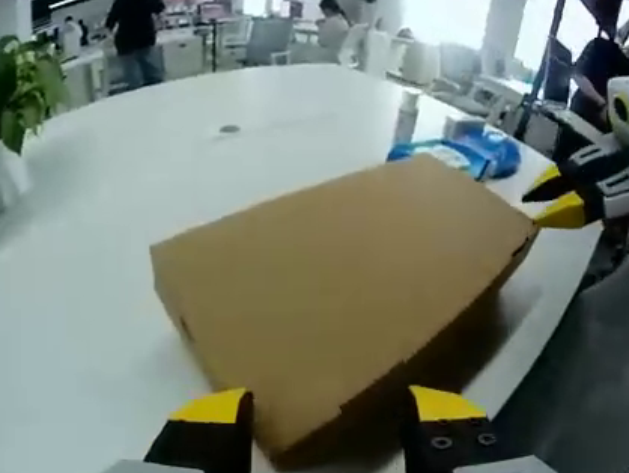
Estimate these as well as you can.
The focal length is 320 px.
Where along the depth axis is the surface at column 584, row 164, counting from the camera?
21.1 centimeters
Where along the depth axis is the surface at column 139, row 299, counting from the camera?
27.1 centimeters
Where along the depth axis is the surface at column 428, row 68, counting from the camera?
408.6 centimeters
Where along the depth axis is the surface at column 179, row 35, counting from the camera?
257.3 centimeters
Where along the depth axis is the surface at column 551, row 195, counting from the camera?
23.9 centimeters
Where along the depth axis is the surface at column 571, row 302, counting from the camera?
30.2 centimeters
